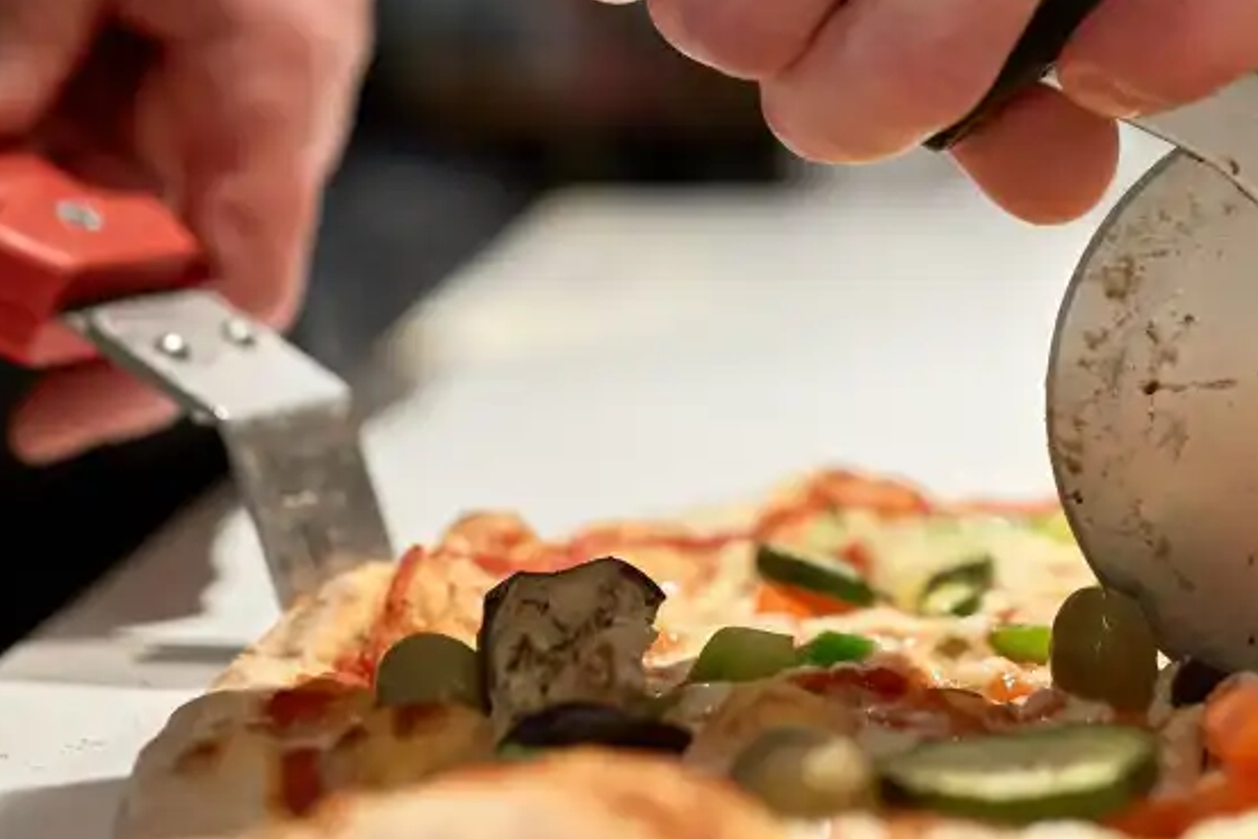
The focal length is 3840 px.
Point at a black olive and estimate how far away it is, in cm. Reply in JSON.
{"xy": [595, 730], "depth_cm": 56.2}
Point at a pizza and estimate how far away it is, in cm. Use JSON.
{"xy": [1209, 821], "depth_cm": 53.9}
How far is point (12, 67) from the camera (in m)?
0.744
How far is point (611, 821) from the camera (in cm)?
51.8
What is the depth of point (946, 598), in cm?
68.6
